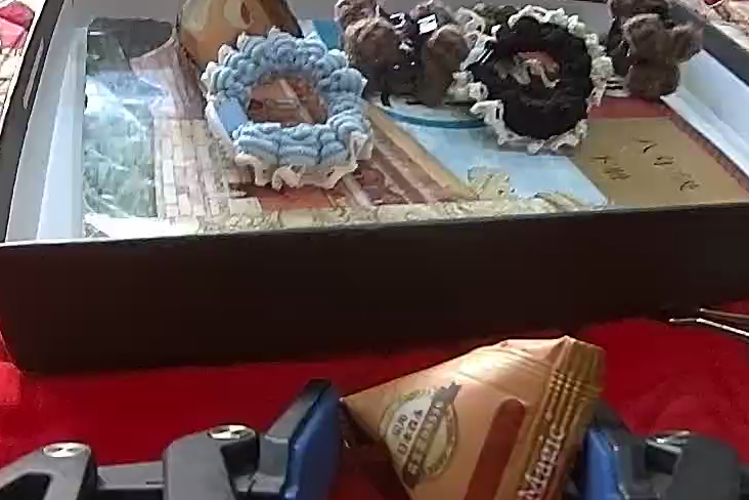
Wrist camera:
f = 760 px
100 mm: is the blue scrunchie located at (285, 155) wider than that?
Nope.

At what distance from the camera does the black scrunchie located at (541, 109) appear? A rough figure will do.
Roughly 291 mm.

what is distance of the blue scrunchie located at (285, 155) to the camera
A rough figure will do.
Roughly 232 mm.

